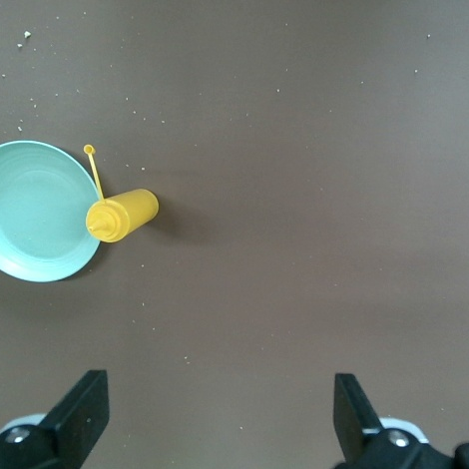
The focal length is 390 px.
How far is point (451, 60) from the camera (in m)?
0.508
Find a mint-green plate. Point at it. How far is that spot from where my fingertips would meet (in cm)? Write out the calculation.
Where the fingertips would meet: pixel (224, 381), depth ≈ 16.4 cm
Mint-green plate: pixel (29, 197), depth ≈ 54.8 cm
Ahead = object depth − fingertip depth = 54.8 − 16.4 = 38.4 cm
Right of the fingertips ≈ -30.5 cm
Down from the fingertips ≈ -12.3 cm
Straight-line distance = √(ahead² + right² + down²) = √(38.4² + (-30.5)² + (-12.3)²) = 50.6 cm
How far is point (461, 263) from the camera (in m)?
0.565
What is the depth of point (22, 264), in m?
0.557
